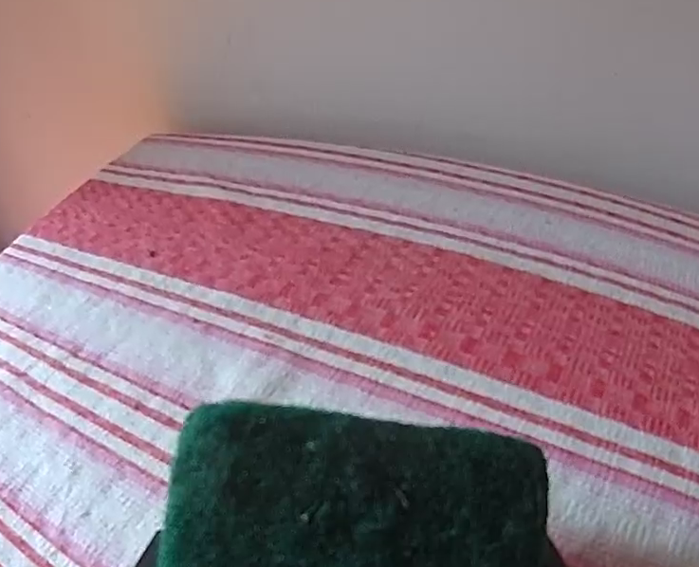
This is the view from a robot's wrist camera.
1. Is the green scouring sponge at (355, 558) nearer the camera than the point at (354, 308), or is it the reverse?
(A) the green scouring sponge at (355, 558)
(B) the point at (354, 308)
A
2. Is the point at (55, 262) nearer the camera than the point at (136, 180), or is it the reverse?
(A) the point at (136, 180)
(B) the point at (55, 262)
B
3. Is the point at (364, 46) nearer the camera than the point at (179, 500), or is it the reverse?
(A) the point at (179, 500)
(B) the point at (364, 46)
A
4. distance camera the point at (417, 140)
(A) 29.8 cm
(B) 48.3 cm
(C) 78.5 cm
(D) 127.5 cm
A
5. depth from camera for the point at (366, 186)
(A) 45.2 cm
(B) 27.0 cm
B
